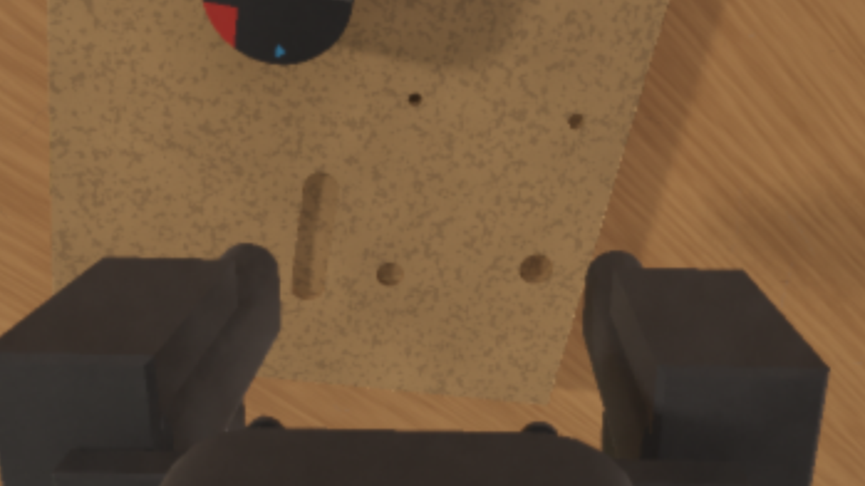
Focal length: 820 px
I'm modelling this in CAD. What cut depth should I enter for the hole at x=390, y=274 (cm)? 0.3 cm
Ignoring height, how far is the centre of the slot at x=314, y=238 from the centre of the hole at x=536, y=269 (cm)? 7.1 cm
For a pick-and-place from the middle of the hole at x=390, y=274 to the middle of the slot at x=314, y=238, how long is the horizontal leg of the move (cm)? 2.7 cm
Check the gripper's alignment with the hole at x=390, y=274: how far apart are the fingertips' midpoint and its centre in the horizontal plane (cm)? 4.3 cm
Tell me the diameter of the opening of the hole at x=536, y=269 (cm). 1.1 cm
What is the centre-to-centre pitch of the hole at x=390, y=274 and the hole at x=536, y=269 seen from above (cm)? 4.7 cm
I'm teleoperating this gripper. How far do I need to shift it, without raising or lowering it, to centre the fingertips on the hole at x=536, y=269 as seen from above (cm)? 5.6 cm
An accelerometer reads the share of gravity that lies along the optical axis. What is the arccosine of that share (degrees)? 29°
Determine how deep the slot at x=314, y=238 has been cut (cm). 0.4 cm
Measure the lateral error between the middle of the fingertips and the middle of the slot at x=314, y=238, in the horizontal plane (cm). 4.3 cm
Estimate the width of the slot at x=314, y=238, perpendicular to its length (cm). 1.1 cm
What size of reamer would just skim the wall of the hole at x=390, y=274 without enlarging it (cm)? 0.9 cm
